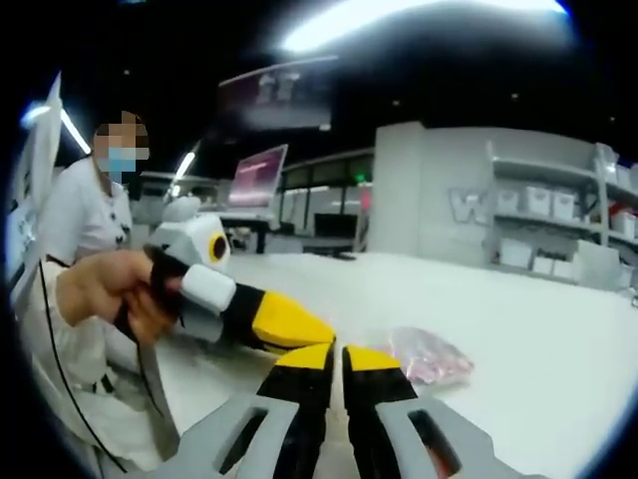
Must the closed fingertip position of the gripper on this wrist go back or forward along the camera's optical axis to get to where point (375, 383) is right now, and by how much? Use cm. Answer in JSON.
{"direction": "back", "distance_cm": 5.6}

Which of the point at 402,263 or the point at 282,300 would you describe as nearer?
the point at 282,300

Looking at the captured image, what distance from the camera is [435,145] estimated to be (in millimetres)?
2573

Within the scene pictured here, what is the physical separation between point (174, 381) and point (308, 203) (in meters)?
4.74

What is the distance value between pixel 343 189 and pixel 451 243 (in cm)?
236.4

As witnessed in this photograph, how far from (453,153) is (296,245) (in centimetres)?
249.9

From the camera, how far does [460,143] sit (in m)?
2.32

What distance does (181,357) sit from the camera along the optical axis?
0.400 ft

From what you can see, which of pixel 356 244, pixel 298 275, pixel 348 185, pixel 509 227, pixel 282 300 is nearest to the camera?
pixel 282 300

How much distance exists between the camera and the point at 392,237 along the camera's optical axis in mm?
3082

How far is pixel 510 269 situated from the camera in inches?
65.95

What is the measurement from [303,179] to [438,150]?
3130 mm

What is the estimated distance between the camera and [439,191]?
2.58 metres

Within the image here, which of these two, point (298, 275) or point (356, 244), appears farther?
point (356, 244)

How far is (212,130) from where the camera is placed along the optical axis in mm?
719

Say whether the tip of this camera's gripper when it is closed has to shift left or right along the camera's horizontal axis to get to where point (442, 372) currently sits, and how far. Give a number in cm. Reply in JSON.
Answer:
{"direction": "right", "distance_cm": 7.7}

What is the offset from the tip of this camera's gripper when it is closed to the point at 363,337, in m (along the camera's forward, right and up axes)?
(0.084, 0.022, -0.042)

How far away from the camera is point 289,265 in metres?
0.57

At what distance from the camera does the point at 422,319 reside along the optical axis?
0.27 m

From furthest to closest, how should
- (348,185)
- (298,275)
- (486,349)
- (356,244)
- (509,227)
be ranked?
(348,185) → (356,244) → (509,227) → (298,275) → (486,349)

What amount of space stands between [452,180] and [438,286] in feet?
8.54

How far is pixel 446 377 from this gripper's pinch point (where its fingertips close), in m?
0.10

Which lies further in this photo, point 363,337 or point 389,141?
point 389,141

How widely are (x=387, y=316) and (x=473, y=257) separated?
8.638 ft

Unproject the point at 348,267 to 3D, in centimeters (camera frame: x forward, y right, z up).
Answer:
(63.7, 4.8, -6.3)

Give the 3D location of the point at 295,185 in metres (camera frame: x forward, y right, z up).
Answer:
(4.924, -0.901, 1.511)

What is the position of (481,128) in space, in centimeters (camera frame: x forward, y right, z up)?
(205.9, 210.4, 167.8)
